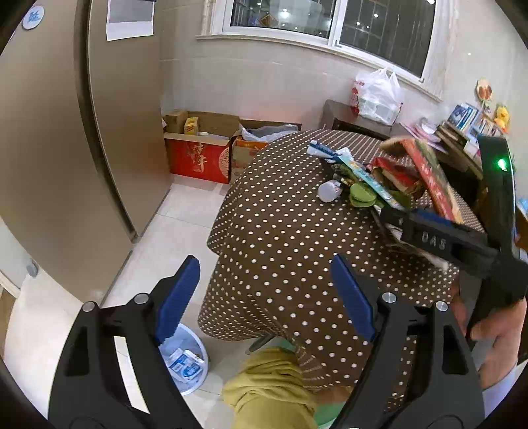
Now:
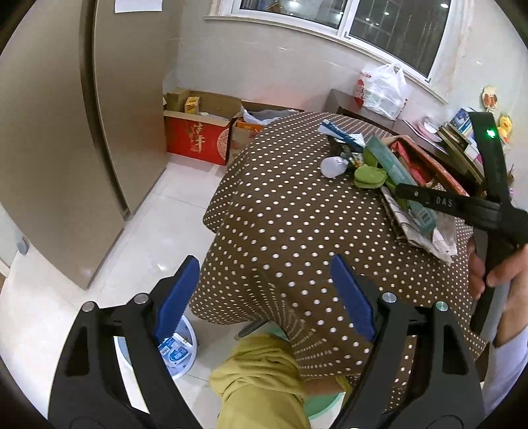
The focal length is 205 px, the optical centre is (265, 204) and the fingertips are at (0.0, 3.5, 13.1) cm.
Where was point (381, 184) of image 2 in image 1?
[374, 202]
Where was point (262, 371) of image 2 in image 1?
[273, 383]
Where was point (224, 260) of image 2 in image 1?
[228, 277]
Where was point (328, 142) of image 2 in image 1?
[320, 163]
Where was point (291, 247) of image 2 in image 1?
[289, 266]
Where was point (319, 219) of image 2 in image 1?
[314, 239]
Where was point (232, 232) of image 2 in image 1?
[233, 251]
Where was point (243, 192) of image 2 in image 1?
[241, 218]
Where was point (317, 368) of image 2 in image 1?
[314, 380]
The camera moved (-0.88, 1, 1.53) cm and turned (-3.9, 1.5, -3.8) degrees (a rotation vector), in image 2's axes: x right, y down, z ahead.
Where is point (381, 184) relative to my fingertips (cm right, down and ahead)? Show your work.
In image 1: (374, 202)
Lens distortion: too large to triangulate
Estimated depth ≈ 22.7 cm
Right of the camera ≈ 14.6 cm
Down from the camera ≈ -2.5 cm
Offset = (right, down, depth) - fingertips = (14.6, -2.5, 22.7) - (0.0, 3.5, 13.1) = (14.6, -6.0, 9.6) cm
Between the fingers? no
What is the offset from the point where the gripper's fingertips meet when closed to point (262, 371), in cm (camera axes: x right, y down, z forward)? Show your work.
In image 1: (273, 383)
Lens distortion: too large to triangulate
Estimated depth ≈ 24.8 cm
Right of the camera ≈ -0.6 cm
Down from the camera ≈ 27.2 cm
Offset = (right, down, depth) - fingertips = (-0.6, 27.2, 24.8) - (0.0, 3.5, 13.1) = (-0.6, 23.7, 11.7) cm
Between the fingers? no
